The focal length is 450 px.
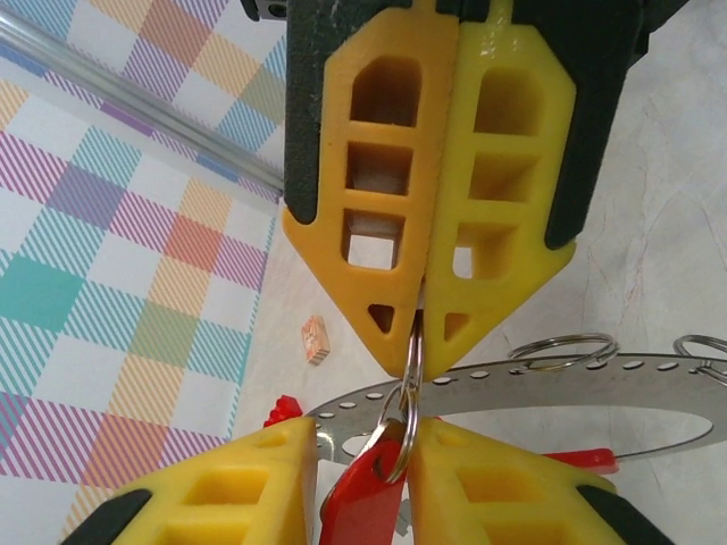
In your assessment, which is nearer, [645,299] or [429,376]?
[429,376]

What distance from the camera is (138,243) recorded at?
0.721 metres

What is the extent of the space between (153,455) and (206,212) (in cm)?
42.3

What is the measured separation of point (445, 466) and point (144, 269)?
2.409 ft

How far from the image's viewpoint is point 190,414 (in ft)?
2.186

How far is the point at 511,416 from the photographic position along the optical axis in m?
0.313

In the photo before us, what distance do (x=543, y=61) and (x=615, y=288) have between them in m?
0.269

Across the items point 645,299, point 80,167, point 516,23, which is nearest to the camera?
point 516,23

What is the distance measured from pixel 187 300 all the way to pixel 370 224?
71.7 centimetres

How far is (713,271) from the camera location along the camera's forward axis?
25.0 centimetres

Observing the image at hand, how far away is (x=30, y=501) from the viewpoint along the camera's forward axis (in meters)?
0.515

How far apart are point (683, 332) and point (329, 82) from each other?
270 millimetres

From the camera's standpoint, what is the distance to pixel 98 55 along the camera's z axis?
745 millimetres

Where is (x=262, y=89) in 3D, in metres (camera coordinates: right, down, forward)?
(-0.166, -0.326, 0.783)

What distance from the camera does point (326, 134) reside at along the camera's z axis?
7.1 cm

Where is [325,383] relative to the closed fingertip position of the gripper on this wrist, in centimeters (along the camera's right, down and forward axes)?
(-3.7, 9.0, 41.9)

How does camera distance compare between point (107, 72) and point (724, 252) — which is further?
point (107, 72)

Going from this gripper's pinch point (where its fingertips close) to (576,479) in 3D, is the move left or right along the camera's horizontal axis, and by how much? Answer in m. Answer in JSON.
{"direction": "right", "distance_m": 0.031}

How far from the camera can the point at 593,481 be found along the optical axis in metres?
0.064

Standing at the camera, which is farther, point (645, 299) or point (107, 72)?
point (107, 72)

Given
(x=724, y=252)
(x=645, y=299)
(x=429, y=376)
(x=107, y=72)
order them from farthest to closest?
1. (x=107, y=72)
2. (x=645, y=299)
3. (x=724, y=252)
4. (x=429, y=376)

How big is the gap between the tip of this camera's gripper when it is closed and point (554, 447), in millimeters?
238

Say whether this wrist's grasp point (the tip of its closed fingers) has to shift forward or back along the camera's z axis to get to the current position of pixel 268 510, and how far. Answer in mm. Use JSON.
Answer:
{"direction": "back", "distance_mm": 34}

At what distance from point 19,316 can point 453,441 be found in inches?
26.79

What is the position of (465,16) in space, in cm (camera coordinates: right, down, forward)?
(1.6, -3.8, 6.5)

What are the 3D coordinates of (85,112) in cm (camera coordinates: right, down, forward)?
(-46.0, -27.3, 74.9)

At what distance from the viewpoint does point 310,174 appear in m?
0.073
